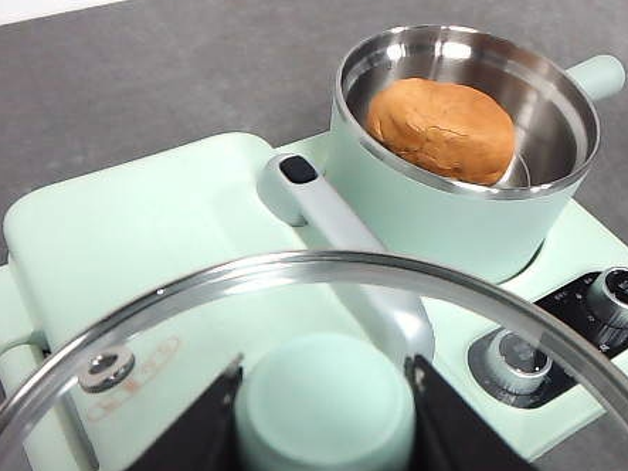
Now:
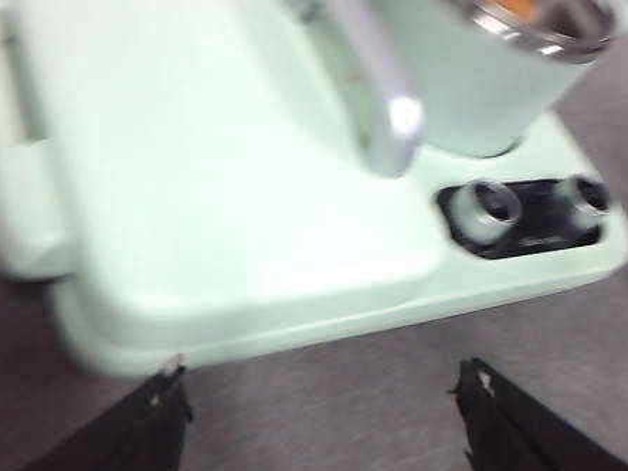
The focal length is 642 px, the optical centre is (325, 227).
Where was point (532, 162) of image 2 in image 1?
[560, 265]
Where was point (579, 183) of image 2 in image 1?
[615, 281]
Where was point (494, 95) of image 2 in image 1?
[498, 236]
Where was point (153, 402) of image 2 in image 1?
on the gripper
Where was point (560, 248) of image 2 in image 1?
[613, 355]
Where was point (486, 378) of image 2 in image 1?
on the gripper
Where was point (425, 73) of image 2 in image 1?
[426, 235]
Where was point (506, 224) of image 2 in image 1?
[548, 366]
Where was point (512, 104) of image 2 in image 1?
[519, 235]
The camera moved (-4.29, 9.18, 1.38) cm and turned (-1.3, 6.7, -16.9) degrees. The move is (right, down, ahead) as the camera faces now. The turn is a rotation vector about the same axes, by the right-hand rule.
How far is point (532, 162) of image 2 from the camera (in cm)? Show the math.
Same point in image 1: (560, 265)
Lens distortion: small
Without the rotation = (560, 265) rotated by (1.3, -6.7, 16.9) degrees = (461, 303)
Parallax in y = 303 - 162 = 141 px
Pixels from centre = 303 - 227 = 76 px
Depth = (focal length × move down - pixels from centre × move ahead) / parallax = (642 × 9.18 - 76 × 1.38) / 141 = (5893.56 - 104.88) / 141 = 5788.68 / 141 = 41.1 cm
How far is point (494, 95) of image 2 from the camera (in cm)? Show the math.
Same point in image 1: (498, 236)
Lens distortion: small
Without the rotation = (498, 236) rotated by (1.3, -6.7, 16.9) degrees = (413, 259)
Parallax in y = 259 - 95 = 164 px
Pixels from centre = 259 - 227 = 32 px
Depth = (focal length × move down - pixels from centre × move ahead) / parallax = (642 × 9.18 - 32 × 1.38) / 164 = (5893.56 - 44.16) / 164 = 5849.4 / 164 = 35.7 cm
